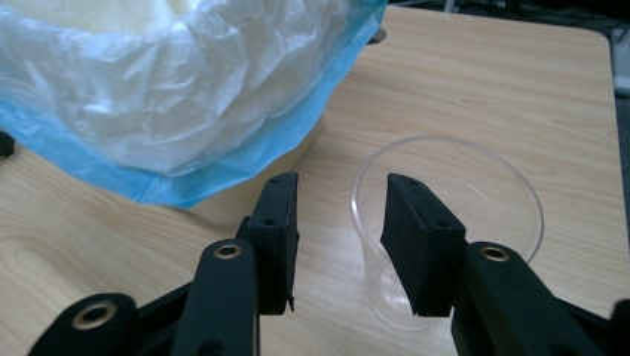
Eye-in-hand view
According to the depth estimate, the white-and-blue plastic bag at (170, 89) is 121 millimetres from the camera.
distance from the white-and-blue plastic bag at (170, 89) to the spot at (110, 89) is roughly 21 millimetres
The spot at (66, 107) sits 149 millimetres from the camera.
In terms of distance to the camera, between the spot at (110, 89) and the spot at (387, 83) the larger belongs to the spot at (387, 83).
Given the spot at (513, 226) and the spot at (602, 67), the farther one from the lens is the spot at (602, 67).
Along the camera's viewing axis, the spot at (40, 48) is 128 millimetres out.
